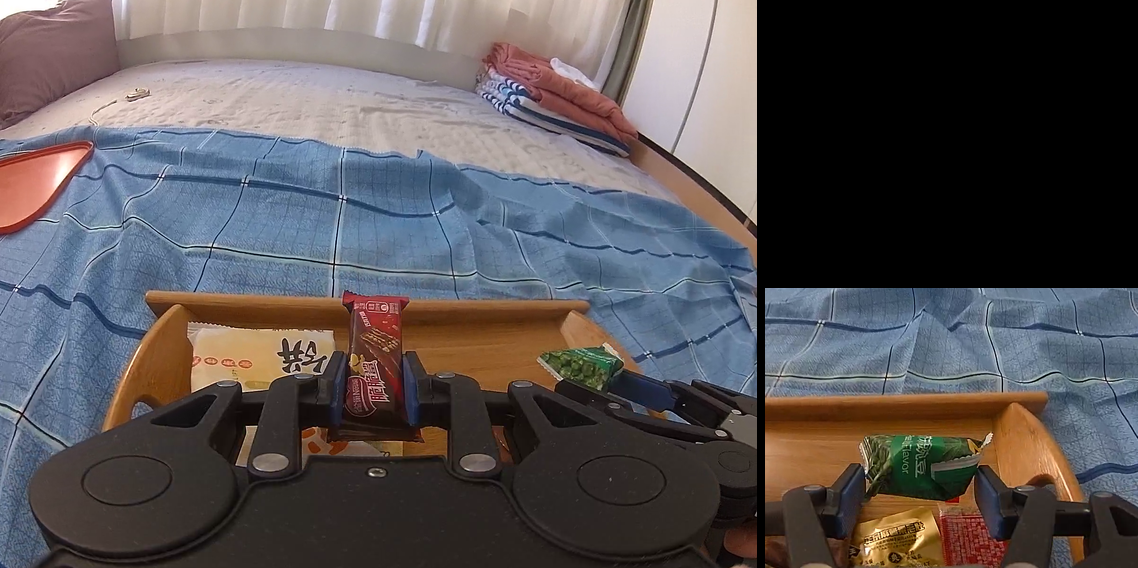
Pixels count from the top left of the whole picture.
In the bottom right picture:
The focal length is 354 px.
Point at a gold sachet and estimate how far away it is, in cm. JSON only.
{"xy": [893, 536], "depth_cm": 17.6}
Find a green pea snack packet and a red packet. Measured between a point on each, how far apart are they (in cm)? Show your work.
Green pea snack packet: pixel (922, 471), depth ≈ 13.3 cm
Red packet: pixel (966, 536), depth ≈ 16.9 cm
Difference in the image plane ≈ 5.1 cm
Depth difference = 16.9 - 13.3 = 3.6 cm
Total distance = √(difference in the image plane² + depth difference²) = √(5.1² + 3.6²) = 6.2 cm
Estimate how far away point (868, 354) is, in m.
0.337
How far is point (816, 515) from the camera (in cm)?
8.0
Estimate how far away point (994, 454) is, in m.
0.228
